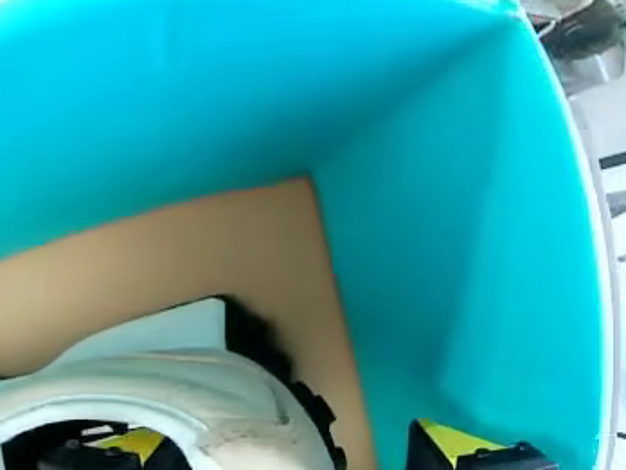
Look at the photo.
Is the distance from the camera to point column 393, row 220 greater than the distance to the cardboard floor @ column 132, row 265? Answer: no
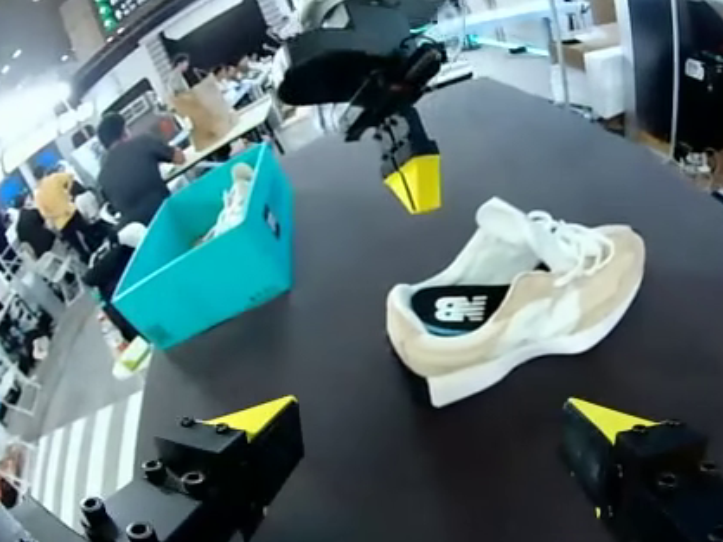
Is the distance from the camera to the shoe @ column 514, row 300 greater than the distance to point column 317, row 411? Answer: no
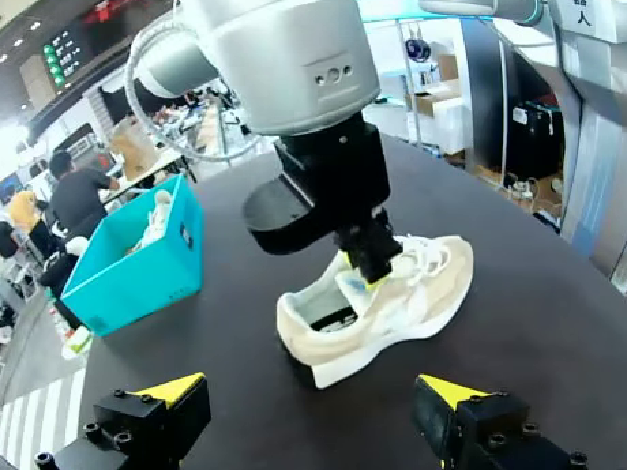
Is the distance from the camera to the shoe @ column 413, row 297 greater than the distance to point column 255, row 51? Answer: yes
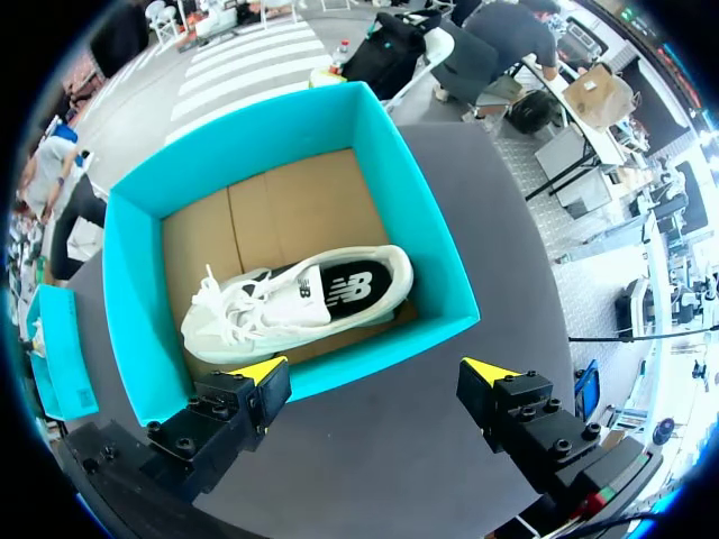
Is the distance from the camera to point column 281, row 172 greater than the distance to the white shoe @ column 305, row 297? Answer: yes
